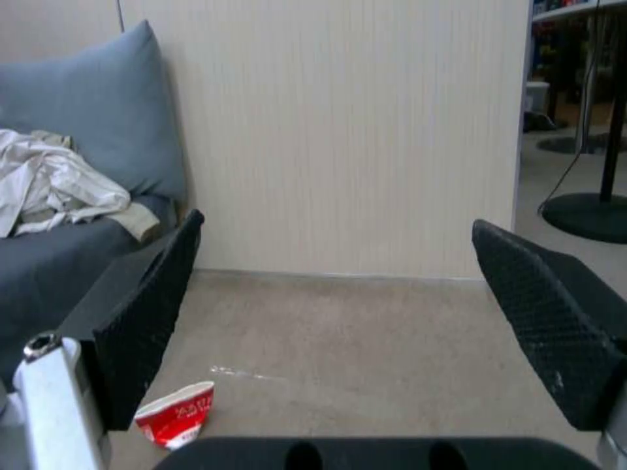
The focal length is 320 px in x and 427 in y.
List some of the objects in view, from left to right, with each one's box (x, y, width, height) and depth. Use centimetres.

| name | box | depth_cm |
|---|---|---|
| blue-gray pillow | [0, 20, 185, 180] | 102.1 |
| white crumpled cloth | [0, 129, 131, 109] | 93.5 |
| dark gray sofa | [0, 21, 185, 363] | 102.3 |
| red paper cup | [135, 381, 79, 69] | 66.1 |

